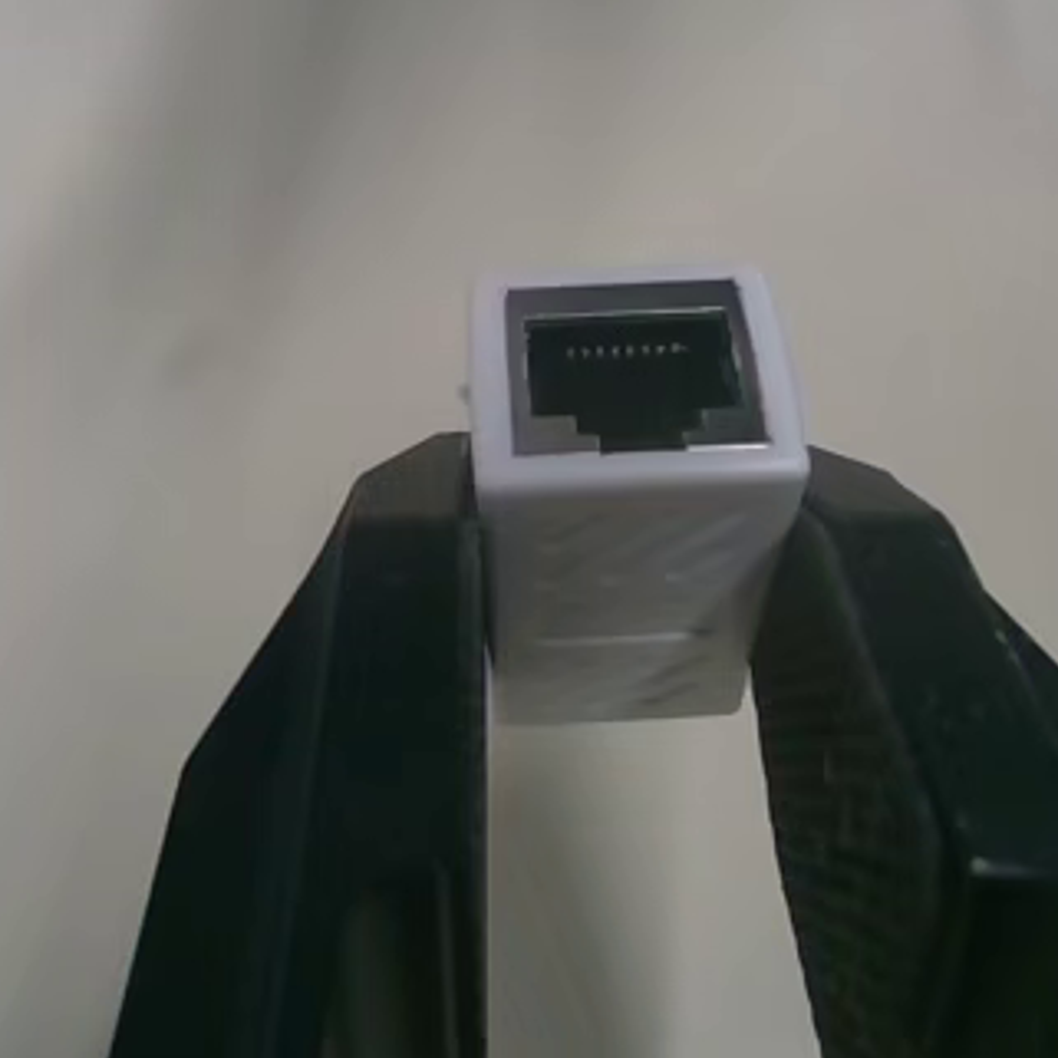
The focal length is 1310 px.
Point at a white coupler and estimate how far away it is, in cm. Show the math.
Position in the image: (637, 519)
Edges: (481, 504), (803, 485)
Size in pixels = sqrt((803 - 481)**2 + (504 - 485)**2) = 323 px
True size ~ 2.0 cm
Distance = focal length * true size / size in pixels = 1310 * 2.0 / 323 = 8.1 cm
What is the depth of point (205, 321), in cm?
16.8
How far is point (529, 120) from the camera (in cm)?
19.6
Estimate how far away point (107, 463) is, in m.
0.155
